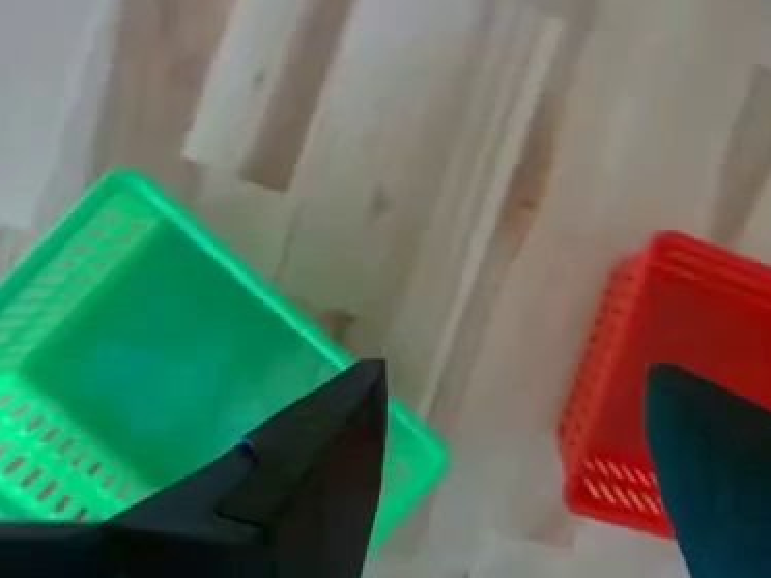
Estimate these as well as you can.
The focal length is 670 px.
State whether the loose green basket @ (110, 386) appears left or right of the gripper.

Left

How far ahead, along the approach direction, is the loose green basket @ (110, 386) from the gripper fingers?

146 millimeters

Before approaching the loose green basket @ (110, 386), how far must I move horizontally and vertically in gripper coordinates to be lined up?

157 millimeters to the left; 81 millimeters down

